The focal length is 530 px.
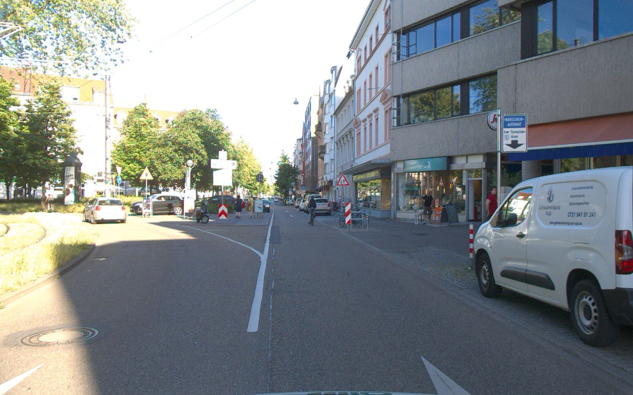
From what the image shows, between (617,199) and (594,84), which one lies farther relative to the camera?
(594,84)

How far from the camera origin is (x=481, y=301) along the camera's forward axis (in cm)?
795

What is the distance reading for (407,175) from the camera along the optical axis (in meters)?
33.9

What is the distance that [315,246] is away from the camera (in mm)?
16620

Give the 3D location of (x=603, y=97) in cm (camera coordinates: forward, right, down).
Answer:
(1465, 775, -253)

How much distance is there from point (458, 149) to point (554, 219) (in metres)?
23.0

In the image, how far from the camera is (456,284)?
9.38 metres

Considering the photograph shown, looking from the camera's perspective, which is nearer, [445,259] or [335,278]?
[335,278]

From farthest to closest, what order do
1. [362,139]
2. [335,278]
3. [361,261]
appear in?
1. [362,139]
2. [361,261]
3. [335,278]

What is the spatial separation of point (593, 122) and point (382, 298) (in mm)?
10261

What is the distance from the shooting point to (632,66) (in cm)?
1408

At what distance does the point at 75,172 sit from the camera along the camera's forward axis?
164ft

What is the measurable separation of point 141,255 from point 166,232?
8281mm

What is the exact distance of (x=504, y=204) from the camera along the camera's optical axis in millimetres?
8002

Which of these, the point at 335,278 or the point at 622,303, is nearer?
the point at 622,303

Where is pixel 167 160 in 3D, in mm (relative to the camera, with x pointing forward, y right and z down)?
(51737, -14976, -3111)

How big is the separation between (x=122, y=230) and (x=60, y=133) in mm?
32999

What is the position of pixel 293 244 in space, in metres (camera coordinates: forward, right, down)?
(17.28, -0.91, 1.55)

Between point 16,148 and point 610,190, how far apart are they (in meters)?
55.6

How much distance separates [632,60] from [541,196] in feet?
31.6

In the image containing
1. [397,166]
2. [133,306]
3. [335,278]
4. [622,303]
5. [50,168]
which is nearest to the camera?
[622,303]

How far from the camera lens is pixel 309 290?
336 inches

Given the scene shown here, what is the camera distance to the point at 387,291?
8.69 meters
